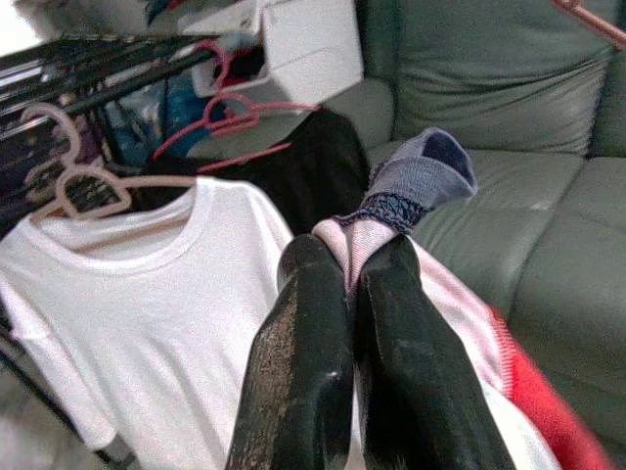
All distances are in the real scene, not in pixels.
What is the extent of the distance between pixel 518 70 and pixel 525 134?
14.5 centimetres

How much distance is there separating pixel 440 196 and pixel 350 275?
2.9cm

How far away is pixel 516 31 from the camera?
2.908 ft

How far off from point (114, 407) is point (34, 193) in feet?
1.249

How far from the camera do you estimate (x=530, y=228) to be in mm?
684

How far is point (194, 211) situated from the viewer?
1.578ft

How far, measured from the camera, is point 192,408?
644 mm

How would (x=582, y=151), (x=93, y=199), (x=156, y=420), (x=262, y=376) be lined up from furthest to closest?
1. (x=582, y=151)
2. (x=156, y=420)
3. (x=93, y=199)
4. (x=262, y=376)

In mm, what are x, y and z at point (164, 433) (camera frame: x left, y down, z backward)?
(261, 342, -684)

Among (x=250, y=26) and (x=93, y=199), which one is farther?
(x=250, y=26)

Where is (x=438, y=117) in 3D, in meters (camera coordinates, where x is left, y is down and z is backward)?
(-0.314, -0.302, -1.014)

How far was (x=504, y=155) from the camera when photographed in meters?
0.874

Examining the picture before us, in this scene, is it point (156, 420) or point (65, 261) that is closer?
point (65, 261)

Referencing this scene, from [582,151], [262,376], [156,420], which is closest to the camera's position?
[262,376]

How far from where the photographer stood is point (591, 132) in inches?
35.43

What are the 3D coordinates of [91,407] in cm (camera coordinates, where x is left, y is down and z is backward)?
(37.4, 28.7, -66.0)

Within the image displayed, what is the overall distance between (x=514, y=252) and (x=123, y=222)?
589mm

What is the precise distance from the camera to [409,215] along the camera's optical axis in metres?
0.086

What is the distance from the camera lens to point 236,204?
485mm

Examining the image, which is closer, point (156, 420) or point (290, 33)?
point (156, 420)

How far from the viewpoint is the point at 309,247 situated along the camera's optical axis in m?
0.083

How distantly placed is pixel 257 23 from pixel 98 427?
856 mm

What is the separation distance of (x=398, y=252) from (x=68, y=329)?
0.635 m
